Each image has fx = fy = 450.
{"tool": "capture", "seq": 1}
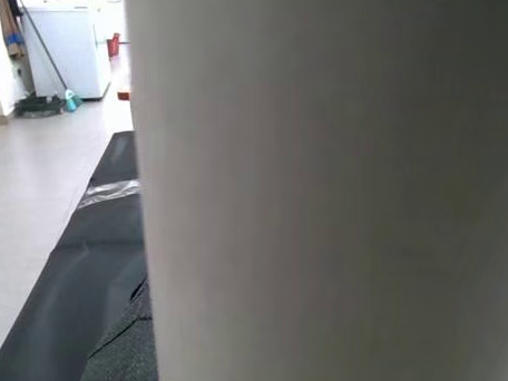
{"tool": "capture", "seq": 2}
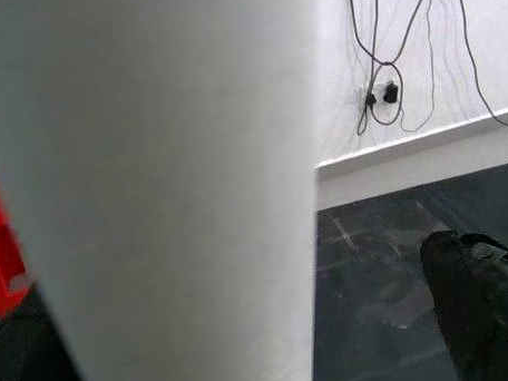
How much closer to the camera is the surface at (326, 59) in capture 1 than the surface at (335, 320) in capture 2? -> 10 inches
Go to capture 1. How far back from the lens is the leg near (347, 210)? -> 2 inches
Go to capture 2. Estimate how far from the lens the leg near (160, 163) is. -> 2 inches
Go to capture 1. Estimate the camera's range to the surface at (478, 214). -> 2 inches
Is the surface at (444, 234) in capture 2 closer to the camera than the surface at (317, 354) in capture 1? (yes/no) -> No
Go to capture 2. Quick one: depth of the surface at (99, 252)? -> 2 inches
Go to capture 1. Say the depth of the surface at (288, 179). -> 2 inches
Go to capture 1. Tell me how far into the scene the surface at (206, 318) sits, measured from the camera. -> 2 inches
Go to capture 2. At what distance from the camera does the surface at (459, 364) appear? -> 3 inches
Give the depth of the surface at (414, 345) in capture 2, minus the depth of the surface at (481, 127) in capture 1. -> 9 inches
